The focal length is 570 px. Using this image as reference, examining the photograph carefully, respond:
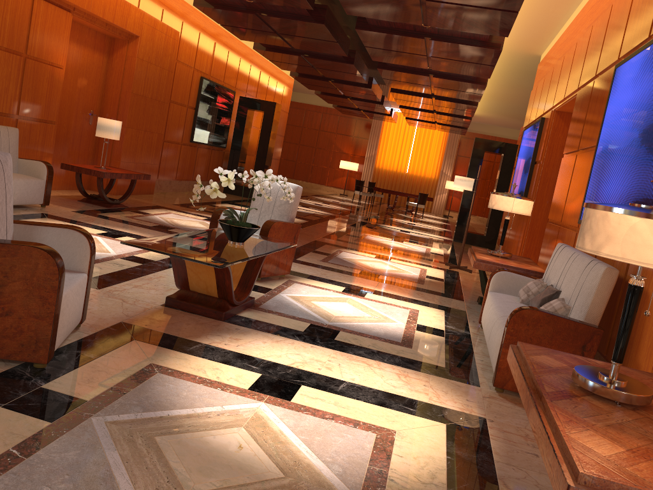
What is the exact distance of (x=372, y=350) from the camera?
4.00 m

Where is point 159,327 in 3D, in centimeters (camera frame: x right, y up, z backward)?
(-107, -68, -363)

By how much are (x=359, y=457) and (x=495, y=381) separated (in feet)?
4.80

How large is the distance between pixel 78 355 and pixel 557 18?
28.7ft

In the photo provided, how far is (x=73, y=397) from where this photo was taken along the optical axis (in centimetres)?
252

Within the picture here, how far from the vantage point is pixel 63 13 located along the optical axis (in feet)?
25.9

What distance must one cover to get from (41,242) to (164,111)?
26.6 feet

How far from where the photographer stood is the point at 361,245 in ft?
31.0

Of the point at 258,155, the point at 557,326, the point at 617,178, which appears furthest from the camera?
the point at 258,155

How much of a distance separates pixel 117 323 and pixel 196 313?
625 millimetres

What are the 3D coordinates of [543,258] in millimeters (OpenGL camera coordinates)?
(2569, -430, -6686)

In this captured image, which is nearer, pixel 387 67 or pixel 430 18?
pixel 430 18

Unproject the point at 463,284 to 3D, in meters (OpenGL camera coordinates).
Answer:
(1.85, -0.83, -7.59)

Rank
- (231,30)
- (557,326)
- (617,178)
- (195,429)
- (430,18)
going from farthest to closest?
(231,30)
(430,18)
(617,178)
(557,326)
(195,429)

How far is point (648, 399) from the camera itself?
1.96m

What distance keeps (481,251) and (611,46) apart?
244 centimetres

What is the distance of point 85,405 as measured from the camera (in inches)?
97.2

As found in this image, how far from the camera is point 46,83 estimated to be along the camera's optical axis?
25.8 feet

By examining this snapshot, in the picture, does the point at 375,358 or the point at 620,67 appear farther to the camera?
the point at 620,67

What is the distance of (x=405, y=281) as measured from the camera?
22.9 feet

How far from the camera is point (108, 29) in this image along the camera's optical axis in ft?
29.4

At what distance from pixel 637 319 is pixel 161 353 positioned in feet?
9.43

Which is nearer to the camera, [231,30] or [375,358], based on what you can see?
[375,358]
